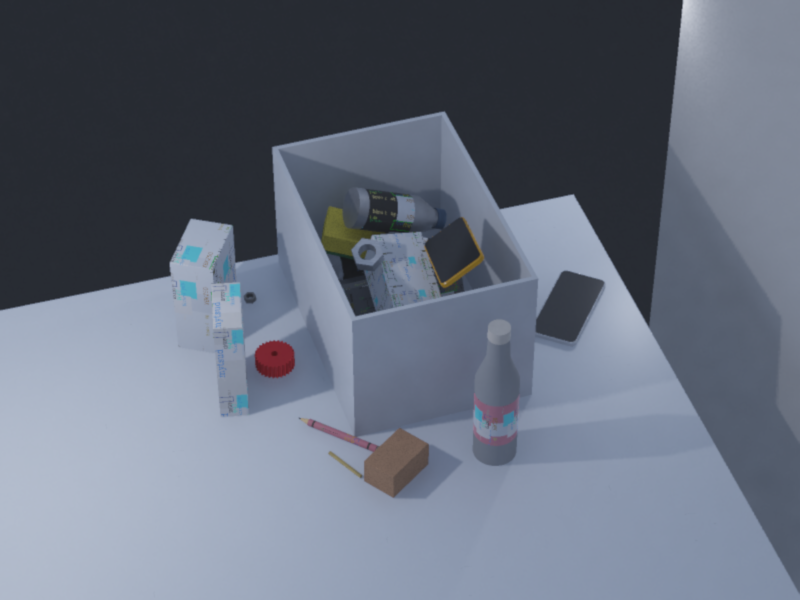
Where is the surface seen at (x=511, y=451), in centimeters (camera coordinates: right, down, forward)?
(15.1, 20.5, 292.3)

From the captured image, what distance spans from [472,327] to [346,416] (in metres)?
0.23

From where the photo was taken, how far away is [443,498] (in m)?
2.89

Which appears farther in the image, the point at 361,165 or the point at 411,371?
the point at 361,165

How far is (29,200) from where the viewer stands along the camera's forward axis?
15.375ft

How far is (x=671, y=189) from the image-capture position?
338.0 centimetres

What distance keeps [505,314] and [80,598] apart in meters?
0.67

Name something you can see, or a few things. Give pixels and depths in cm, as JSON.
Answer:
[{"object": "box", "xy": [196, 279], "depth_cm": 299.8}, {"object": "bottle", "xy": [496, 400], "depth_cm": 284.3}]

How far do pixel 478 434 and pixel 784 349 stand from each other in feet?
1.58

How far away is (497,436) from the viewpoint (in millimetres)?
2889

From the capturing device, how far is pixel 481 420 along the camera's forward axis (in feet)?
9.45

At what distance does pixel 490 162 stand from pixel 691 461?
1.93 metres

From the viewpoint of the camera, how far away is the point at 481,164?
187.93 inches

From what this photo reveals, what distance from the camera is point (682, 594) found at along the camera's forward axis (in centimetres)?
276.5

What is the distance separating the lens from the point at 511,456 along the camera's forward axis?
9.613ft

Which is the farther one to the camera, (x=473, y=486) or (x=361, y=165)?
(x=361, y=165)

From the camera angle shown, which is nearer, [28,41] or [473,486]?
[473,486]

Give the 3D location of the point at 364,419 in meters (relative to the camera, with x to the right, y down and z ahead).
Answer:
(-0.048, 0.163, 2.951)
